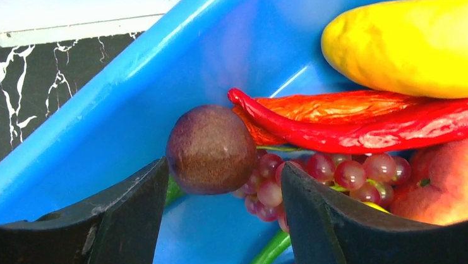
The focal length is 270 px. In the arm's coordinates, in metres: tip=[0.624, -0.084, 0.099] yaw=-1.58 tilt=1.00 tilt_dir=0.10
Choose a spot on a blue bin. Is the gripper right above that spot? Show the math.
Blue bin: at (234, 38)
Where the gripper would land: (223, 168)
Gap right in the picture: about 0.008 m
Gap up in the picture: about 0.066 m
Picture right, in the arm's axes = (cos(yaw), sin(yaw)) = (cos(-1.58), sin(-1.58)) = (-0.009, -1.000)
Picture up, in the arm's axes = (-sin(yaw), cos(yaw)) = (1.000, -0.009)
Move = gap right * picture right + gap up * picture up = 0.008 * (-0.009, -1.000) + 0.066 * (1.000, -0.009) = (0.066, -0.009) m
Target = tip + move = (0.624, -0.084) + (0.066, -0.009) = (0.690, -0.093) m
Length of the move = sqrt(0.066^2 + (-0.009)^2) = 0.067 m
Lined up (within 0.02 m)? 0.067 >= 0.02, so no
